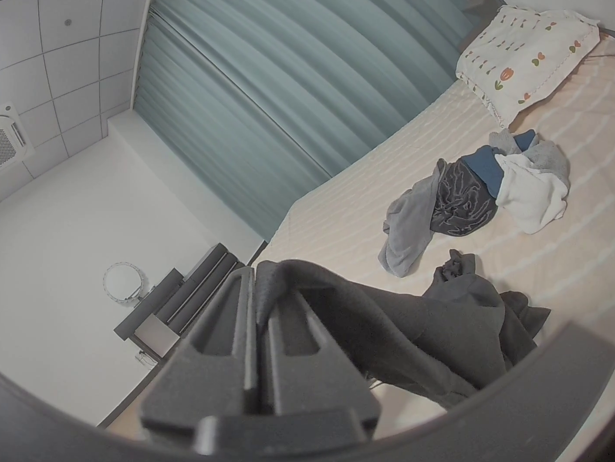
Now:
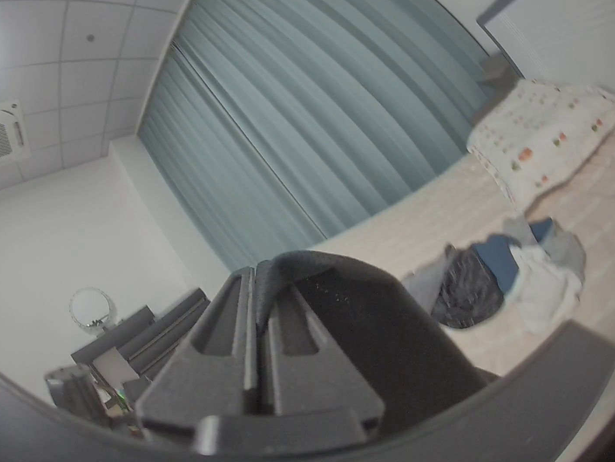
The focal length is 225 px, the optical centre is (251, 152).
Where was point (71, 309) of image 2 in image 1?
[105, 287]
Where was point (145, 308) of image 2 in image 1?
[173, 271]
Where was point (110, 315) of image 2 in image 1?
[142, 285]
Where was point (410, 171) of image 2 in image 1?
[405, 104]
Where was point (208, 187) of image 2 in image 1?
[212, 146]
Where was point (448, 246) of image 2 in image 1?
[440, 161]
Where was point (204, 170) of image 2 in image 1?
[205, 130]
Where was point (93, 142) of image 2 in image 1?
[92, 125]
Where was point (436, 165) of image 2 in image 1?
[429, 95]
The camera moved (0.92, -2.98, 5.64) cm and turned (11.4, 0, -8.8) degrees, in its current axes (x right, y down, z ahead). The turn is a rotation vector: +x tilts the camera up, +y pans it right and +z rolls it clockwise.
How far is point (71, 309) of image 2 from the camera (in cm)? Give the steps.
In image 1: (105, 287)
Lens distortion: too large to triangulate
Depth ≈ 178.0 cm
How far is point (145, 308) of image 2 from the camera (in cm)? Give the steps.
In image 1: (173, 271)
Lens distortion: too large to triangulate
Depth ≈ 201.8 cm
